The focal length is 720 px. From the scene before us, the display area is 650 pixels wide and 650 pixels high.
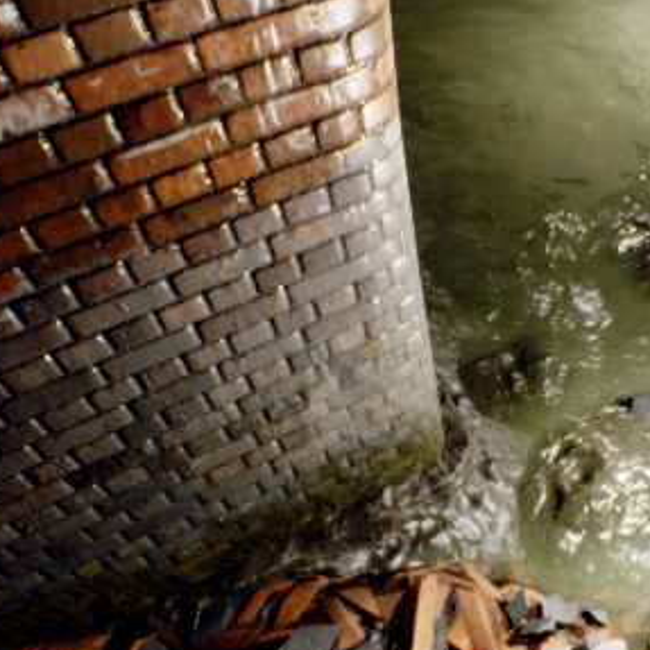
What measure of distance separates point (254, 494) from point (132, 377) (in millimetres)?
809

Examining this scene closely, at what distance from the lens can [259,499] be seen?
2.82m

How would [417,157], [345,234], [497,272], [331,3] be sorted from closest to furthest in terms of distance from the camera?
[331,3]
[345,234]
[497,272]
[417,157]

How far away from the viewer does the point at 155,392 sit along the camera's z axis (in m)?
2.28

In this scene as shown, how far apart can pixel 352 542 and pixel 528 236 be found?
2.36 meters

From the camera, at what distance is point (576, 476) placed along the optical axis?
3.05 meters

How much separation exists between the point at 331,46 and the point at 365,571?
2.19 m

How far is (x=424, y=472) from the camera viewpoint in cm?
312

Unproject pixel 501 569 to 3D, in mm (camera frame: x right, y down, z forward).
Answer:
(786, 1093, 3055)

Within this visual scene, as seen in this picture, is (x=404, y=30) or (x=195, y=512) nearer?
(x=195, y=512)

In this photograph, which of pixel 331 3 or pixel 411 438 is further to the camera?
pixel 411 438

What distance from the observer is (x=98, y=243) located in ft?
6.21

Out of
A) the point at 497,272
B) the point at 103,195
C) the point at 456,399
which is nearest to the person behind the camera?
the point at 103,195

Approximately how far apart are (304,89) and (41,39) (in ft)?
1.76

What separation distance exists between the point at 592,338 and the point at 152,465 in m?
2.58

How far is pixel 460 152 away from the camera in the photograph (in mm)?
5638

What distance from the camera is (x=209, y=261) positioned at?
2038 millimetres

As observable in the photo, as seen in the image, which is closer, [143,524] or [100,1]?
[100,1]

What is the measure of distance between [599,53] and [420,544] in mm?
4976

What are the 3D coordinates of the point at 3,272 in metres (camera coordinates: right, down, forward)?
(-0.71, -0.10, 1.86)

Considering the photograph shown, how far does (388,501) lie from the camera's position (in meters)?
3.06

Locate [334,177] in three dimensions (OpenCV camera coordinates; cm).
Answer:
(4, -38, 200)

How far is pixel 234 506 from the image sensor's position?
279cm
